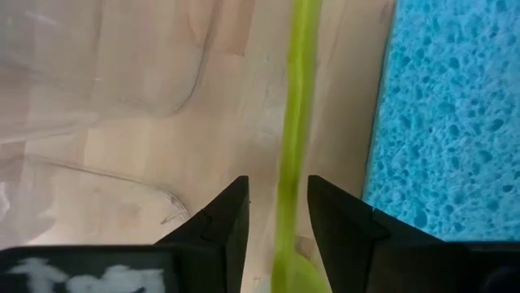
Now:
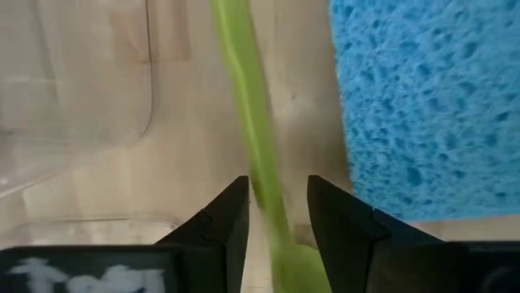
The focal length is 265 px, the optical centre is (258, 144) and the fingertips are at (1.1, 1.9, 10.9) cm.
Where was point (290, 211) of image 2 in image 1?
[298, 213]
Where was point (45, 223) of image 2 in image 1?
[39, 162]
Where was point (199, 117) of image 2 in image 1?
[235, 112]
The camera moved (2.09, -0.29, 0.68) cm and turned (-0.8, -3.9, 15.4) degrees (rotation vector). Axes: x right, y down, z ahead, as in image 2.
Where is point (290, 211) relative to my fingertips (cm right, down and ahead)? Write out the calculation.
Same point in image 1: (298, 213)
Lens distortion: small
Corrected for the turn = (298, 213) rotated by (0.8, 3.9, -15.4) degrees = (333, 194)
Shift in x = 333 - 290 = 43 px
Pixels from centre = 333 - 258 = 75 px
Depth = (focal length · move right - pixels from centre · move ahead) / shift = (265 · 2.09 - 75 · 0.68) / 43 = (553.85 - 51) / 43 = 502.85 / 43 = 11.7 cm
Right of the camera = (x - centre x) · depth / focal length = (290 - 258) · 11.7 / 265 = 1.4 cm
Down from the camera = (y - centre y) · depth / focal length = (211 - 144) · 11.7 / 265 = 3.0 cm
Offset = (right, down, depth) - fingertips = (1.4, 3.0, 11.7) - (1.1, 1.9, 10.9) = (0.3, 1.1, 0.8) cm
Between the fingers? maybe
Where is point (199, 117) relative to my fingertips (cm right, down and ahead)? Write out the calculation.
Same point in image 1: (235, 112)
Lens distortion: small
Corrected for the turn = (235, 112) rotated by (0.8, 3.9, -15.4) degrees = (245, 113)
Shift in x = 245 - 199 = 46 px
Pixels from centre = 245 - 258 = -13 px
Depth = (focal length · move right - pixels from centre · move ahead) / shift = (265 · 2.09 - (-13) · 0.68) / 46 = (553.85 - (-8.84)) / 46 = 562.69 / 46 = 12.2 cm
Right of the camera = (x - centre x) · depth / focal length = (199 - 258) · 12.2 / 265 = -2.7 cm
Down from the camera = (y - centre y) · depth / focal length = (117 - 144) · 12.2 / 265 = -1.2 cm
Offset = (right, down, depth) - fingertips = (-2.7, -1.2, 12.2) - (1.1, 1.9, 10.9) = (-3.8, -3.1, 1.3) cm
Between the fingers? no
